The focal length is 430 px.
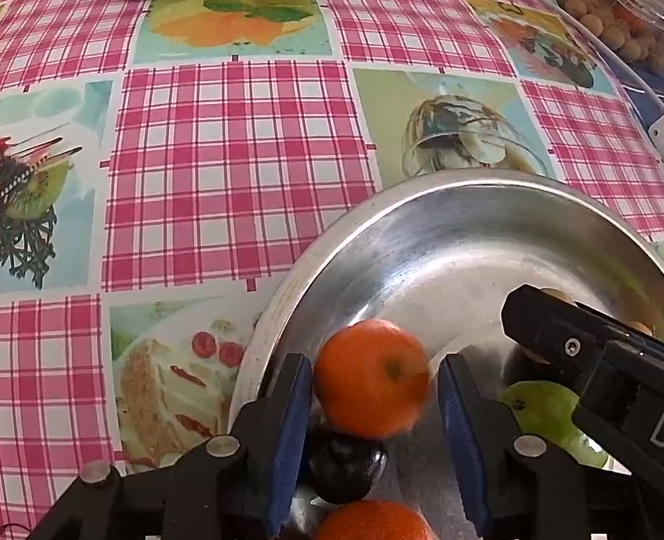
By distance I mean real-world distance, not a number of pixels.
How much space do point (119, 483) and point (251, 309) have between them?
0.098m

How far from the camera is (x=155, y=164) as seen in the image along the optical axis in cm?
18.0

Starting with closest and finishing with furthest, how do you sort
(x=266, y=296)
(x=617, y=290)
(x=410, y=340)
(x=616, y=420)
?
(x=616, y=420)
(x=410, y=340)
(x=266, y=296)
(x=617, y=290)

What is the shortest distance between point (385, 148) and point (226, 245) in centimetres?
9.3

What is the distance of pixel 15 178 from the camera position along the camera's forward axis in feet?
0.536

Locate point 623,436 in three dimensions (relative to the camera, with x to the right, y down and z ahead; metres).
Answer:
(0.052, 0.031, 0.060)

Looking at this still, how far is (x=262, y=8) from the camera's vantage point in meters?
0.236

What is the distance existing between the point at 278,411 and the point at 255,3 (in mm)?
253

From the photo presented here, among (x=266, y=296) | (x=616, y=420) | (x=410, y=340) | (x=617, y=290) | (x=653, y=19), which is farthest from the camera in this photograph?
(x=653, y=19)

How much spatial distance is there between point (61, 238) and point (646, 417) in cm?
20.4

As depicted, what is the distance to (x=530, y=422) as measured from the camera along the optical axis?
0.133 metres

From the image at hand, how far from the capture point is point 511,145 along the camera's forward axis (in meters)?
0.227

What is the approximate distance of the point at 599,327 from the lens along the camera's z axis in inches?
4.00

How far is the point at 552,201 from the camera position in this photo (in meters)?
0.179

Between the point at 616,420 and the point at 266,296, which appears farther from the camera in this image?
the point at 266,296

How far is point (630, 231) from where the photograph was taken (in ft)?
0.582

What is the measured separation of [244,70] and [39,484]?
21.8 cm

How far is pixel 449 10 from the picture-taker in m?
0.282

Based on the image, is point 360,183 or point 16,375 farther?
point 360,183

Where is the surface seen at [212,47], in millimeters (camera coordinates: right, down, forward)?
(-70, -125, 214)

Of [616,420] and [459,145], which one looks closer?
[616,420]

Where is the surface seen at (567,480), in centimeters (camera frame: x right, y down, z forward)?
(4.1, 3.8, 6.2)
